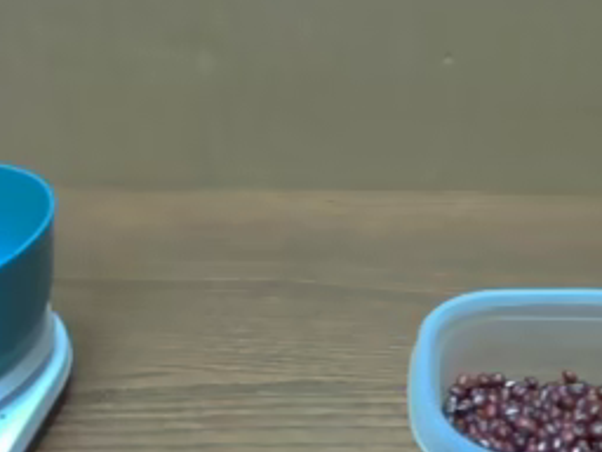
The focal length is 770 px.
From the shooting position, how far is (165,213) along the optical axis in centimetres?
61.2

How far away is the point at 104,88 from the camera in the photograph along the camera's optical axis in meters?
0.63

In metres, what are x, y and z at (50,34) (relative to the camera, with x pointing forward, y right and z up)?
(0.618, -0.199, 0.153)

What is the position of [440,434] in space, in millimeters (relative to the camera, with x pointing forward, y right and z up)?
(268, 49, -73)

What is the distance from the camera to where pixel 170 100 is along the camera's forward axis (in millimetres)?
625

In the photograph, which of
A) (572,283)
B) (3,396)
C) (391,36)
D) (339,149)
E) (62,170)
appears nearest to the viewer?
(3,396)

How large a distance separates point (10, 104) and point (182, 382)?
34.6 centimetres

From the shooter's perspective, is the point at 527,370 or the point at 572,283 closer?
the point at 527,370

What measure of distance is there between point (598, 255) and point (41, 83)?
45.7 centimetres

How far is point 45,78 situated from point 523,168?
395mm

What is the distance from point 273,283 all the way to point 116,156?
225mm

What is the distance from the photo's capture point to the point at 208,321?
470 mm

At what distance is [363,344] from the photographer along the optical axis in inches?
17.35

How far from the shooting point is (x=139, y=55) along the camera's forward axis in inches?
24.10

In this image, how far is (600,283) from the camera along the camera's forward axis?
0.48 metres

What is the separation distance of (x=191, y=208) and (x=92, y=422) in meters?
0.25

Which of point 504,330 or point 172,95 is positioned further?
point 172,95

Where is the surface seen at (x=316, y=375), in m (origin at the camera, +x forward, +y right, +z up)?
(0.419, 0.009, -0.081)

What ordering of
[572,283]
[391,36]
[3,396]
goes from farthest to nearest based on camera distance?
[391,36], [572,283], [3,396]

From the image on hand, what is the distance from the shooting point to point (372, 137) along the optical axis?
2.003 ft

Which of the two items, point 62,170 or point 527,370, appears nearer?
point 527,370

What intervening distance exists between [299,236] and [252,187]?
102 mm

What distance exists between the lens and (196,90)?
61.7 cm
